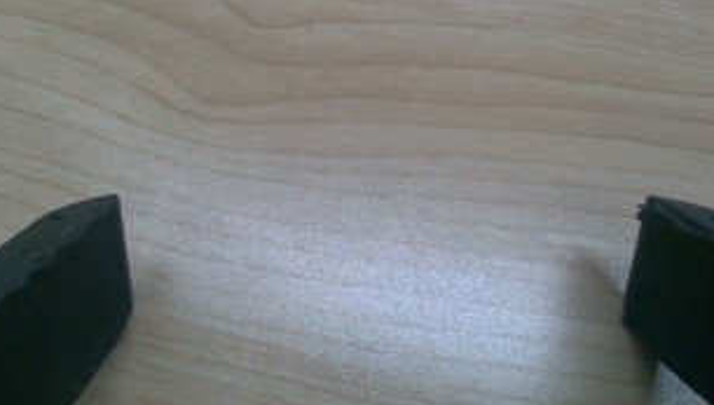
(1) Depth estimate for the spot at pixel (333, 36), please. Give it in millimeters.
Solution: 125 mm.
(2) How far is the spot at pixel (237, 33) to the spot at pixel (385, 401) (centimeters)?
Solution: 9.1 cm.
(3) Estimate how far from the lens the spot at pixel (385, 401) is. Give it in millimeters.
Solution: 91 mm.
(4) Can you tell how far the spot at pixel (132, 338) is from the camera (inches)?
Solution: 3.7 in.
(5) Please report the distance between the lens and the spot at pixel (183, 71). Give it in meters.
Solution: 0.119 m.
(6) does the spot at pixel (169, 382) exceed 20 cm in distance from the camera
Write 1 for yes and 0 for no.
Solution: 0
